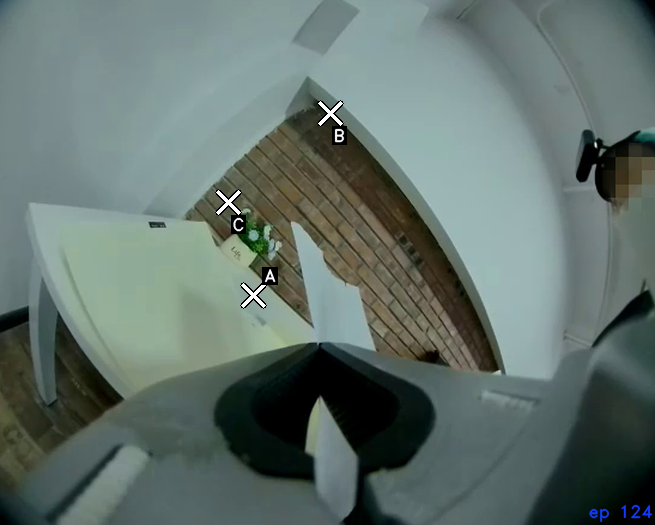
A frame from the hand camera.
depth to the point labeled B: 0.641 metres.
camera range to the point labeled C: 0.623 metres.
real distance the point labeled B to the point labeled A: 0.792 metres.
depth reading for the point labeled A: 0.529 metres.
